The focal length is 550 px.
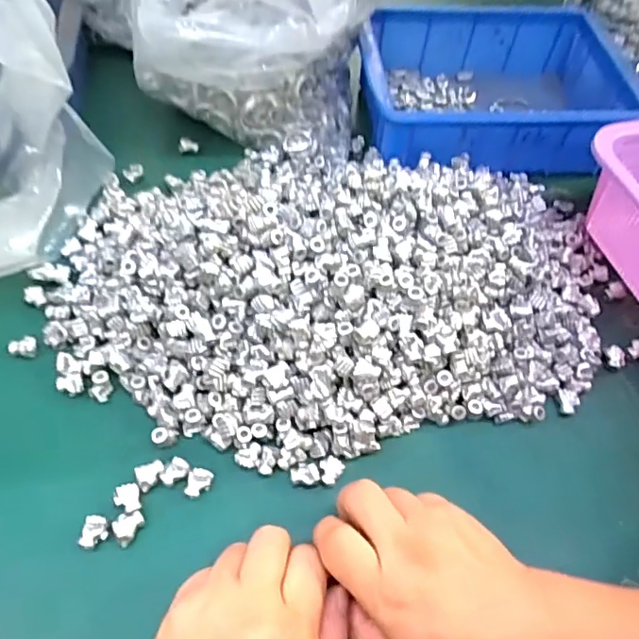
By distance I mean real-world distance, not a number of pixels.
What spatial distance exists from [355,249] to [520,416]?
6.25 inches

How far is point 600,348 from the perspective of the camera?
15.44 inches

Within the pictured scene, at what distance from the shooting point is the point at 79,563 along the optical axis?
1.014 feet

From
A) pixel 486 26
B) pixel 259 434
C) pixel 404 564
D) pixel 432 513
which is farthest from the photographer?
pixel 486 26

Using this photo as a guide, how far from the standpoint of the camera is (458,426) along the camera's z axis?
1.216 ft

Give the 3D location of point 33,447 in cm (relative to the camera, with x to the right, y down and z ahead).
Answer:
(-17.8, 8.0, 34.4)

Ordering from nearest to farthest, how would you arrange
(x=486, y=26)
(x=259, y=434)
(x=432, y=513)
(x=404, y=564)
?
(x=404, y=564) → (x=432, y=513) → (x=259, y=434) → (x=486, y=26)

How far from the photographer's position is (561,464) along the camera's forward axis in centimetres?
35.7

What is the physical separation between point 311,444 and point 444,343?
105 mm

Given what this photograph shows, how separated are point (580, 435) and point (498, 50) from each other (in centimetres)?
40.8

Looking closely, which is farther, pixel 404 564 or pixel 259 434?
pixel 259 434

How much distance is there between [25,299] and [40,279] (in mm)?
19

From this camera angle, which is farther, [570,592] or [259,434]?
[259,434]

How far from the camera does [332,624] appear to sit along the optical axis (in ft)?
0.887

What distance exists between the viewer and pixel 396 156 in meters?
0.473

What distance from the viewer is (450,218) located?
14.91 inches

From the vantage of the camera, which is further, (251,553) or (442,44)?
(442,44)

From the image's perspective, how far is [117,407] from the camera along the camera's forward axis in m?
0.360

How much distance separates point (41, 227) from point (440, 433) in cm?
34.0

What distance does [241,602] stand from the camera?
0.256m

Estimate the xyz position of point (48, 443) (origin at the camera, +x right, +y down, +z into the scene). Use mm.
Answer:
(-169, 77, 346)

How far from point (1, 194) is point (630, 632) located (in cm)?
50.7

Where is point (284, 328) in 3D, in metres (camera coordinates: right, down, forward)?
(-0.022, 0.006, 0.343)
